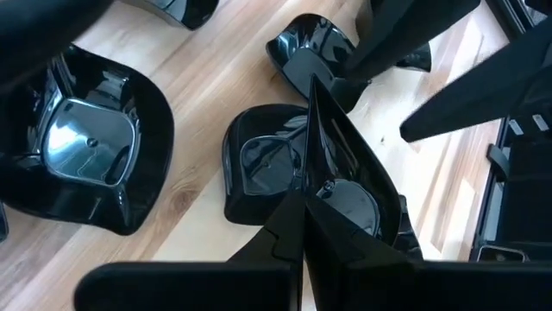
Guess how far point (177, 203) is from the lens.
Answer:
Approximately 192 mm.
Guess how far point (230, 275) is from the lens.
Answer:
Approximately 35 mm.
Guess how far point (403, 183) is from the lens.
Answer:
Approximately 311 mm.
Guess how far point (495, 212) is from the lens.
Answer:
Approximately 400 mm.
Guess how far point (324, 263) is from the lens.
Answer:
Approximately 74 mm.
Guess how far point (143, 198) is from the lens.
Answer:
Approximately 172 mm.
